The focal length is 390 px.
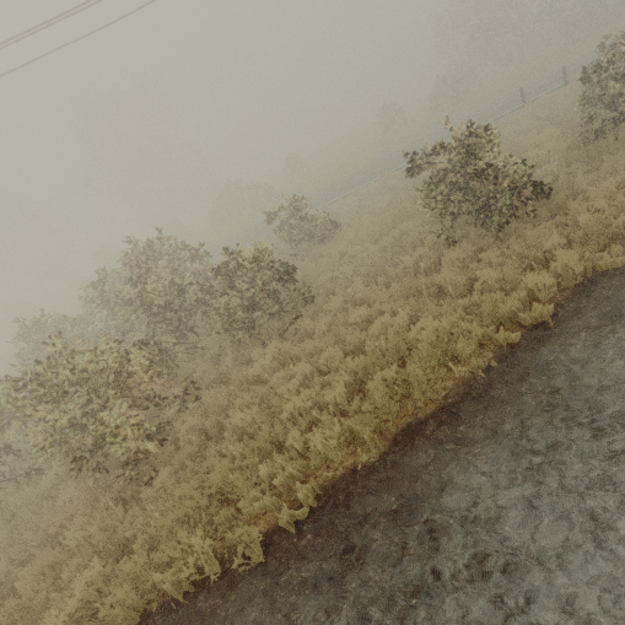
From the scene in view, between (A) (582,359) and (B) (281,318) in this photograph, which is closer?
(A) (582,359)

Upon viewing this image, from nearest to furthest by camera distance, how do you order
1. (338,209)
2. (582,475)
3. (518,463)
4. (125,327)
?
(582,475), (518,463), (125,327), (338,209)

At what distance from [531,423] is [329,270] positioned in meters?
8.47

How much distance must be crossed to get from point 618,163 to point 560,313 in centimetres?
525

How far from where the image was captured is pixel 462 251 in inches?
368

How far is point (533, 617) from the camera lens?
11.2 ft

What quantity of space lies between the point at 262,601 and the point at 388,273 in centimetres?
730

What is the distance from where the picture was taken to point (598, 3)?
32067 mm

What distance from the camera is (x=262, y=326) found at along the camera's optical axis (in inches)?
422

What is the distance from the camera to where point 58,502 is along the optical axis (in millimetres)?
8378

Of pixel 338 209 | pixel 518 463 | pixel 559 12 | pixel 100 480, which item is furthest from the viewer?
pixel 559 12

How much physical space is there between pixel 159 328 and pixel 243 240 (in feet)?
48.8

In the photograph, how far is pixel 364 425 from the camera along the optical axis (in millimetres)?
5971

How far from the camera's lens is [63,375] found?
746cm

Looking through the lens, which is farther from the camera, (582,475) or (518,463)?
(518,463)

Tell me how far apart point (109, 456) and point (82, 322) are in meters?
8.02

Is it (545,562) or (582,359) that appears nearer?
(545,562)

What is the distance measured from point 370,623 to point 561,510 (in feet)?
7.68

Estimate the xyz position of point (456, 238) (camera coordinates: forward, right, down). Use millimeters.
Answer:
(10298, 3886, -1973)

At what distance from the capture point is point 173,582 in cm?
539

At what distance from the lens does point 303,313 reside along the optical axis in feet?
34.0

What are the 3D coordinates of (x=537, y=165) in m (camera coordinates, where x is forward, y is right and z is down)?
(12.42, 7.41, -4.83)
